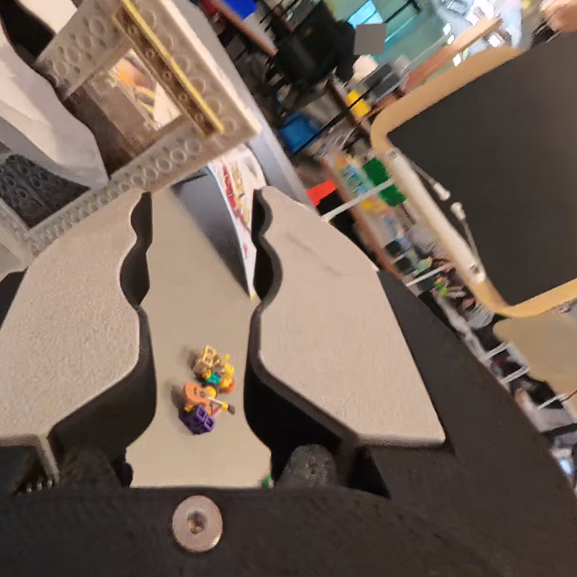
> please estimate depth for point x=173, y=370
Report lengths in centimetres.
29.8
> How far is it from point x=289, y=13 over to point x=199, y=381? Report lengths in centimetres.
519.4
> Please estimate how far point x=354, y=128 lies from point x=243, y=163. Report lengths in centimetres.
427.5
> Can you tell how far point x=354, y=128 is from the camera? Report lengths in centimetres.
440.5
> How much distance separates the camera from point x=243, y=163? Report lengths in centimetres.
46.1
